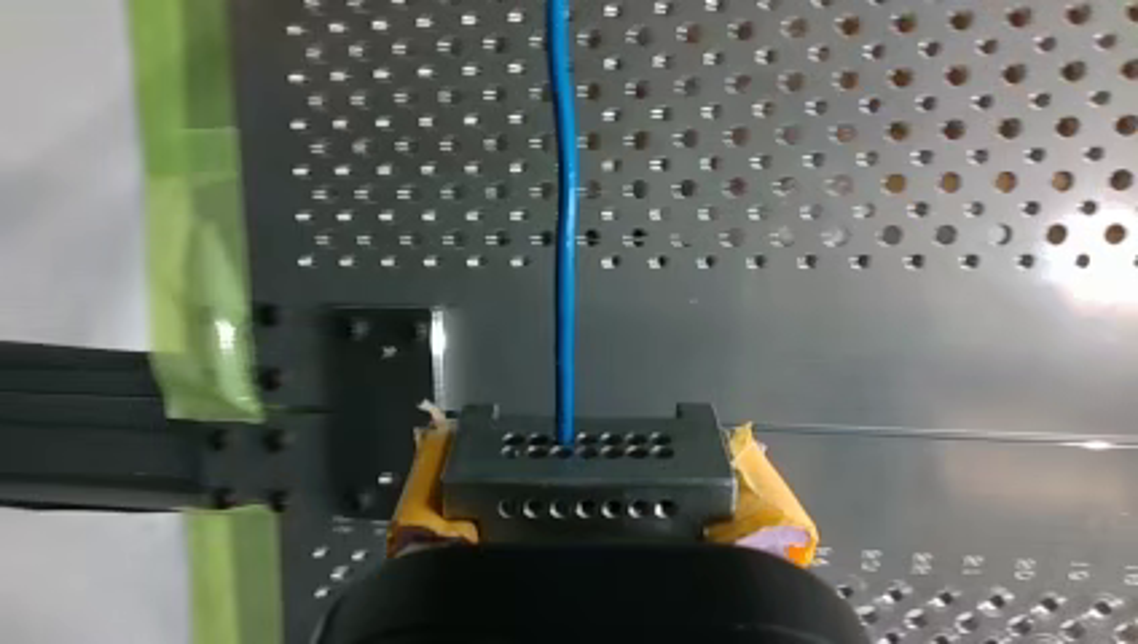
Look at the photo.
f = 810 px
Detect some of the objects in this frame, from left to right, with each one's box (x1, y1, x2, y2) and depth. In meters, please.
green masking tape: [129, 0, 263, 421], 0.377 m
green masking tape: [185, 507, 284, 644], 0.400 m
black metal bracket: [325, 309, 435, 521], 0.367 m

